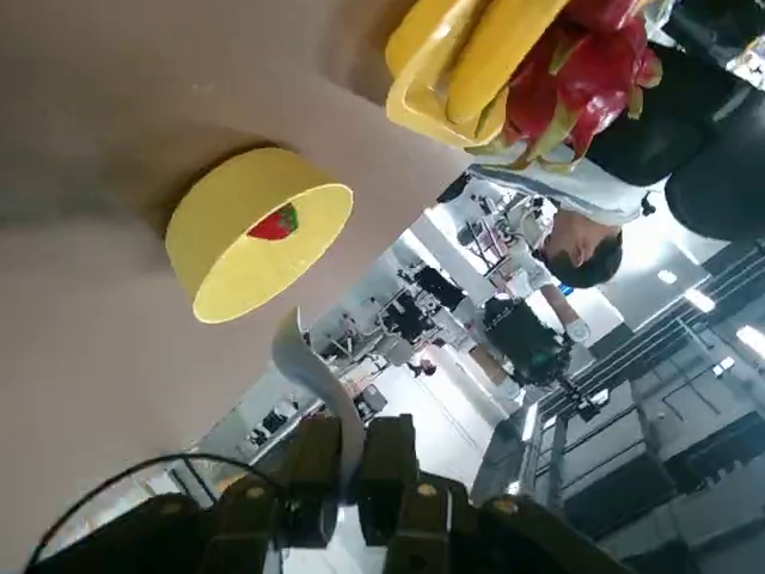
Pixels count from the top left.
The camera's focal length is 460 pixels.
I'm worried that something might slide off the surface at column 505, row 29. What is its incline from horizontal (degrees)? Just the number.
77

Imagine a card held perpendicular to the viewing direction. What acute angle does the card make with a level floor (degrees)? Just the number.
81

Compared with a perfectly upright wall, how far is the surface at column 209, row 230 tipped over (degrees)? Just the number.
16

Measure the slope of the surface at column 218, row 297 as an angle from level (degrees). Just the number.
54

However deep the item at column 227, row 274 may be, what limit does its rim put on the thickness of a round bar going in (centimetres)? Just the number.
11.0

